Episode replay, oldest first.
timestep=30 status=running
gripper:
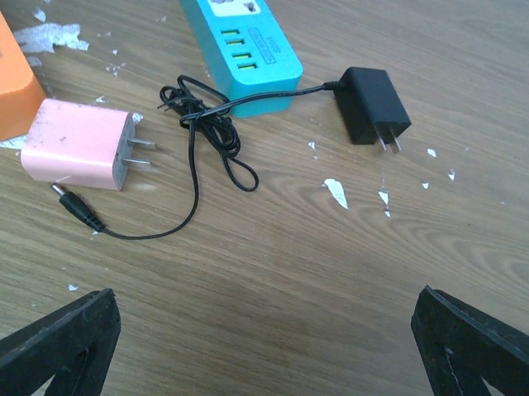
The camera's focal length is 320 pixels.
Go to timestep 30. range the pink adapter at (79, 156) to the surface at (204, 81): 10.5cm
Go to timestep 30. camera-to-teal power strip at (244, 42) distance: 20.9cm
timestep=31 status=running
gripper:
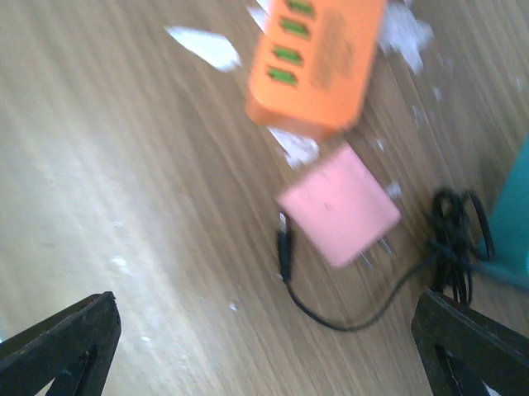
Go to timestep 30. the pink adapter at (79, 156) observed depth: 15.6cm
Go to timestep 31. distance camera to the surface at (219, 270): 16.6cm
